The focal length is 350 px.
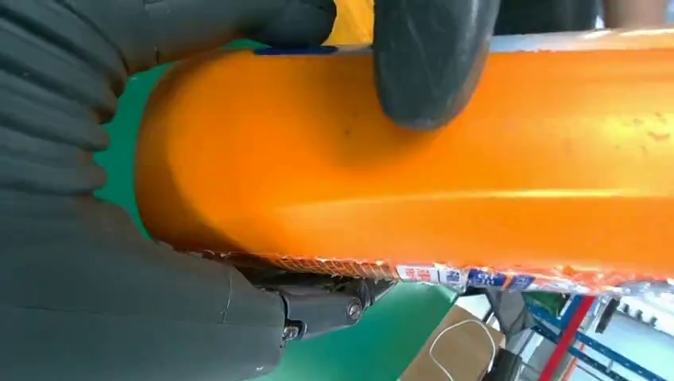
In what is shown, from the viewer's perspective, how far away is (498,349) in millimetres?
716

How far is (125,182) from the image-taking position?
23.8 centimetres

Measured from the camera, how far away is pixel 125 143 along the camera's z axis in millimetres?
229

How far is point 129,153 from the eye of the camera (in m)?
0.233
